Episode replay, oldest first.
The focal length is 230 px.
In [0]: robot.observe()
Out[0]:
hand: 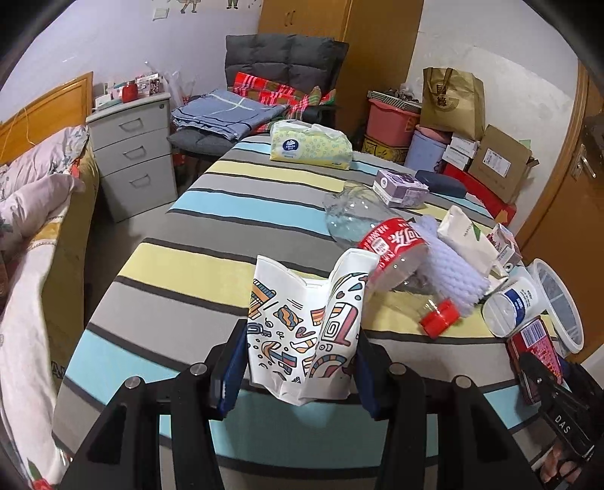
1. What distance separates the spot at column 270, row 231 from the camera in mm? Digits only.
224
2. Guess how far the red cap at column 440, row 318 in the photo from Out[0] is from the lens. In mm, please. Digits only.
137
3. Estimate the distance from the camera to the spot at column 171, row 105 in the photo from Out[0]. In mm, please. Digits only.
842
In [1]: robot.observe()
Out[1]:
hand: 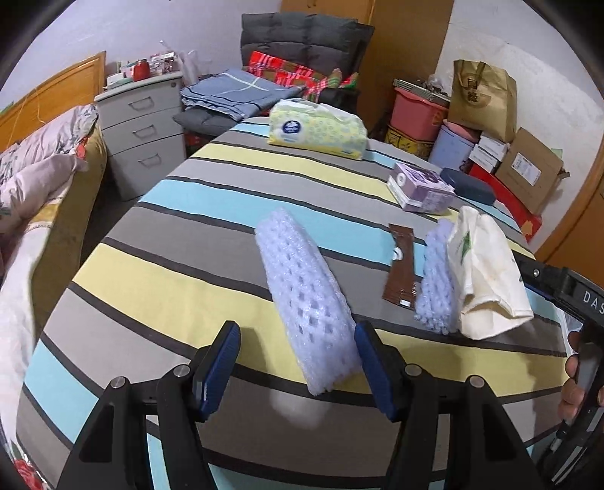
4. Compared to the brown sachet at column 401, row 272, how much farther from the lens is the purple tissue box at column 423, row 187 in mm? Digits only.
45
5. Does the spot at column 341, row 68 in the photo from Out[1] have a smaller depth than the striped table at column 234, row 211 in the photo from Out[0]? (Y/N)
N
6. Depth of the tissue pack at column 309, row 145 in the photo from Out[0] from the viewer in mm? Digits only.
329
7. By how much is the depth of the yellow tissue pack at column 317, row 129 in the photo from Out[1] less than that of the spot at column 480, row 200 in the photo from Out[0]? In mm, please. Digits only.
493
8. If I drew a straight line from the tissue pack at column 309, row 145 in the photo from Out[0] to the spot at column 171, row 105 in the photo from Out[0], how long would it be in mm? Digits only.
1047
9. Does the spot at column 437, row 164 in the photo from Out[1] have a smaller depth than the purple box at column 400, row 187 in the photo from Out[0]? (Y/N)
N
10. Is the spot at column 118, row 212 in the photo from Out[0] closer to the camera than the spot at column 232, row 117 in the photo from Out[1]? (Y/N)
N
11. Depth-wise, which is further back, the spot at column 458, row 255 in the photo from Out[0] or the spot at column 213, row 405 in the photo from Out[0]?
spot at column 458, row 255 in the photo from Out[0]
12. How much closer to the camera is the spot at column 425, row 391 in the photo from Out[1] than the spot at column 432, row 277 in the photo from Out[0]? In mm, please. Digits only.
104
